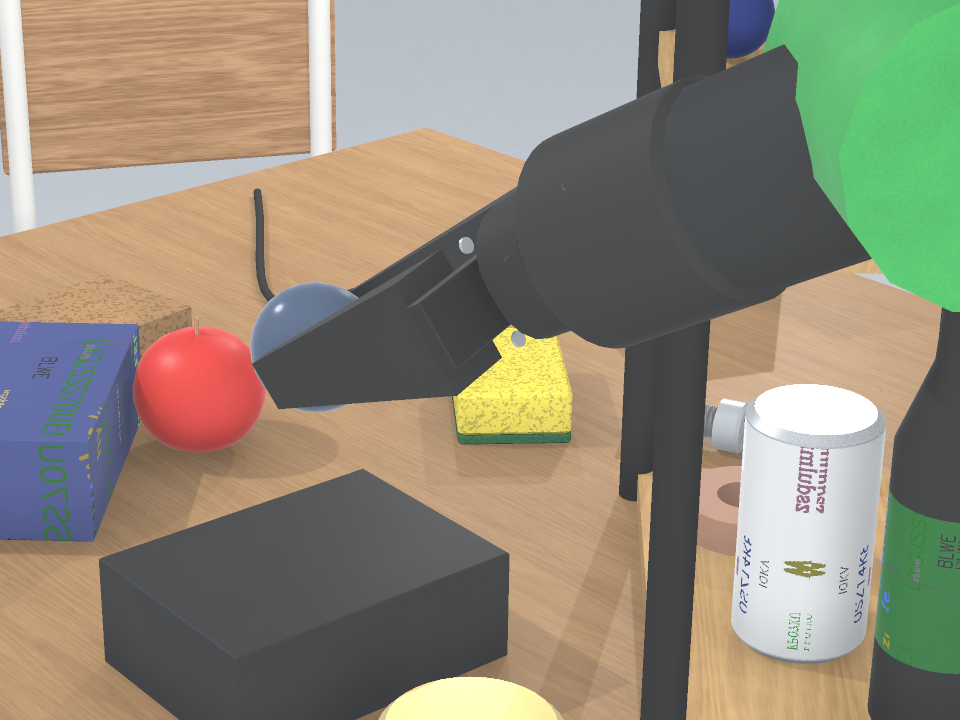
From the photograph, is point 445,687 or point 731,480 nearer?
point 445,687

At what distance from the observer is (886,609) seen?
3.182 ft

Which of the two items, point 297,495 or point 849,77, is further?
point 297,495

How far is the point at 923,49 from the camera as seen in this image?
0.485 m

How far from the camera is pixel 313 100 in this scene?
107.81 inches

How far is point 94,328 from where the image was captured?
4.267ft

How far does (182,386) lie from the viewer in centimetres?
124.4

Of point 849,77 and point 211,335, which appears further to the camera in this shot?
point 211,335

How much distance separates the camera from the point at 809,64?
20.83 inches

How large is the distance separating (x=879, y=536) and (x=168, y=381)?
41.2 centimetres

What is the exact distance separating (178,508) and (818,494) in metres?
0.394

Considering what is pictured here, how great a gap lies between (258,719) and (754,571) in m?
0.245

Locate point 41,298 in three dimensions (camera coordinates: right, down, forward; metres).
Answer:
(-0.294, -0.041, 1.445)

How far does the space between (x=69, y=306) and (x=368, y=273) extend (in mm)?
233

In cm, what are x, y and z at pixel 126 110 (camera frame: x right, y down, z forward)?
(-44.0, -31.0, 268.4)

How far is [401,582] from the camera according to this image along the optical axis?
102.5 centimetres

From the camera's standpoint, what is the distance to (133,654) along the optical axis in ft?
3.411

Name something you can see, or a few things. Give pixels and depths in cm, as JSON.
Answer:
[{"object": "can", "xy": [807, 522], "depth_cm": 100.7}]
